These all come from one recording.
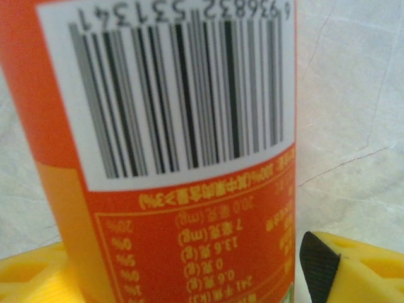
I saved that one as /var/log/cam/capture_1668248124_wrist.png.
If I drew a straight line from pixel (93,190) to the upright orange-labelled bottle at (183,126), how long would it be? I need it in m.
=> 0.016 meters.
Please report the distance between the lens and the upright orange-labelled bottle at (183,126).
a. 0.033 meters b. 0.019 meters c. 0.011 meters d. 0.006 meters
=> a
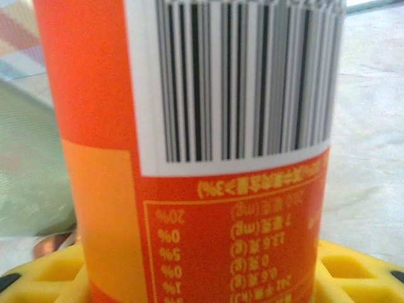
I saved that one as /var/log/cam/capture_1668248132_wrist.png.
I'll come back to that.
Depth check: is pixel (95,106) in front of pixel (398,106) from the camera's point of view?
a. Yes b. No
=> a
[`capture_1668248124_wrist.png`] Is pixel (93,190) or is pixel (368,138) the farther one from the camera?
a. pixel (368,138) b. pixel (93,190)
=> a
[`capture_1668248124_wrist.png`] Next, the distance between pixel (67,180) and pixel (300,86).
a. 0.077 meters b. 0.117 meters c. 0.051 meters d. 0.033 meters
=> a
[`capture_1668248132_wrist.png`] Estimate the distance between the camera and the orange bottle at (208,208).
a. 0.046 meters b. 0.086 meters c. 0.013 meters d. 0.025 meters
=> a
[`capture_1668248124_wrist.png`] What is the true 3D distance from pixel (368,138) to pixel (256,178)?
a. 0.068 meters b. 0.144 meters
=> a
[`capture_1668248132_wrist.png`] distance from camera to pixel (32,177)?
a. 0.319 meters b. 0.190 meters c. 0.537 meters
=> a
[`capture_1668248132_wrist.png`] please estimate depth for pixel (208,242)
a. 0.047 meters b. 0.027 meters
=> a
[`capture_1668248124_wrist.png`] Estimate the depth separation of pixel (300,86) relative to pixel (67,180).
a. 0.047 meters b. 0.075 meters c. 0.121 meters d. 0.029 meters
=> a
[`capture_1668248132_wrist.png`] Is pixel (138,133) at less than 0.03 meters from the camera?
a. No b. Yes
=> a
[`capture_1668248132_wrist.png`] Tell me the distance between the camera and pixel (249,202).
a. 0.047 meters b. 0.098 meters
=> a
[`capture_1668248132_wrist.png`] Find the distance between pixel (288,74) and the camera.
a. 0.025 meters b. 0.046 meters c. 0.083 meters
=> b
